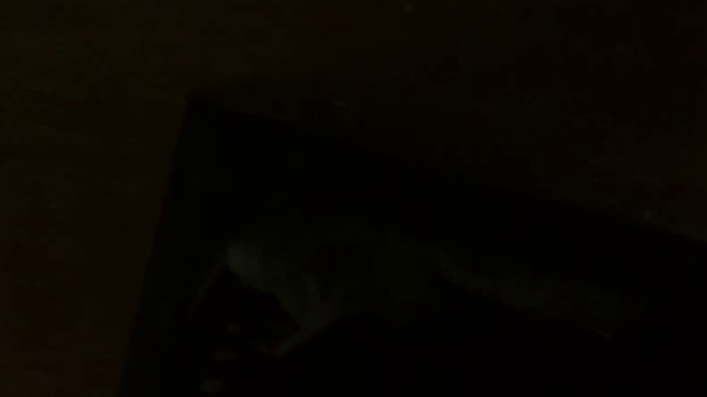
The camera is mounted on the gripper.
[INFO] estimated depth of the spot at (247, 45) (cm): 21.4
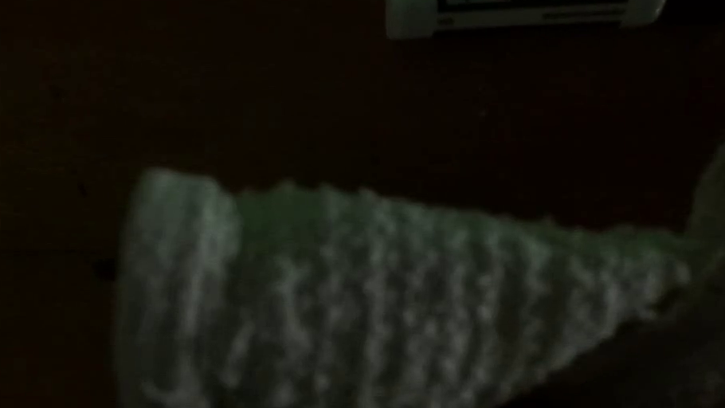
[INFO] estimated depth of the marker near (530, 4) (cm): 19.7
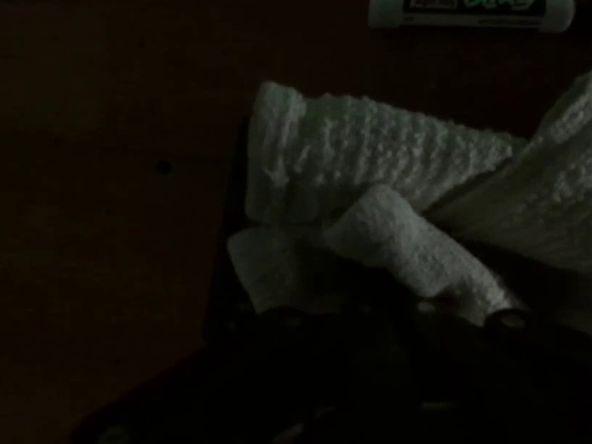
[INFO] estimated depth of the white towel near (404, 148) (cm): 15.2
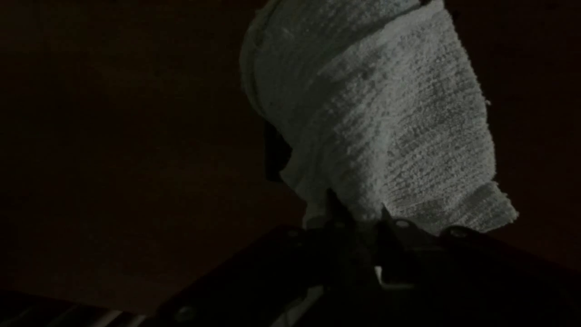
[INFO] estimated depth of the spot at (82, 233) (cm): 52.2
